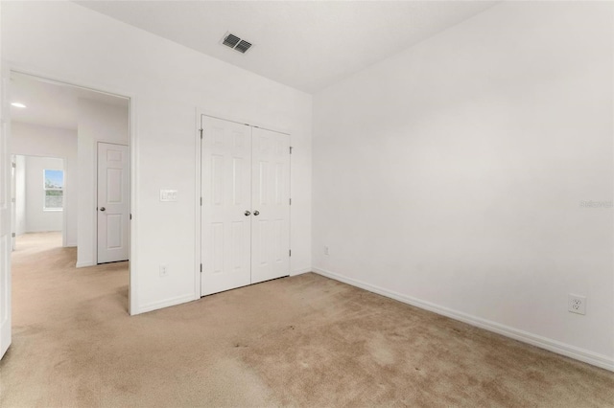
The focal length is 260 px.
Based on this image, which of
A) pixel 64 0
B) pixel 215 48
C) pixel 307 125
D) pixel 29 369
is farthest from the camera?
pixel 307 125

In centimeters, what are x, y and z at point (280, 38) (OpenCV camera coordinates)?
(-28, -174, 271)

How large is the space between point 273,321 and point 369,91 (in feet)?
9.54

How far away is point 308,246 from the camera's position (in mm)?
4141

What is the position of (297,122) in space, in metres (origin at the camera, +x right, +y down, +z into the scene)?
(-0.14, -1.26, 3.96)

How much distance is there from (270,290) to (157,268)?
1.31 m

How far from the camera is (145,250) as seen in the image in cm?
263

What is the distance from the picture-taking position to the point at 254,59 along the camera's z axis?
311 centimetres

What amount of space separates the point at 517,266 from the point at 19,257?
7757 mm

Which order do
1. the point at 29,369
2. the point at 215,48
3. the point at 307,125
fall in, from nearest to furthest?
1. the point at 29,369
2. the point at 215,48
3. the point at 307,125

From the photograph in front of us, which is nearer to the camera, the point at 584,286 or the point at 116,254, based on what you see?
the point at 584,286

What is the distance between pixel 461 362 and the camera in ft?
6.00

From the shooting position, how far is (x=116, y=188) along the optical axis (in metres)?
4.77

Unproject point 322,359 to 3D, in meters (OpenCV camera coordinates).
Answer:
(0.11, 1.13, 1.87)

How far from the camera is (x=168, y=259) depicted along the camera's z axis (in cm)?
278

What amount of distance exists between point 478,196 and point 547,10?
1511 mm

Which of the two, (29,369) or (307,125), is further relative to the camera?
(307,125)

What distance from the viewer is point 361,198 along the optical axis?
340 cm

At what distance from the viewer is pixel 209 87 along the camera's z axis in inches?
120

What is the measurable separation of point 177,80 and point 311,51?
59.9 inches

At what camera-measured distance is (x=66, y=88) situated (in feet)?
13.2

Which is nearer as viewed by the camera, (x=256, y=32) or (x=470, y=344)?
(x=470, y=344)

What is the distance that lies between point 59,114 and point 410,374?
7.22 metres
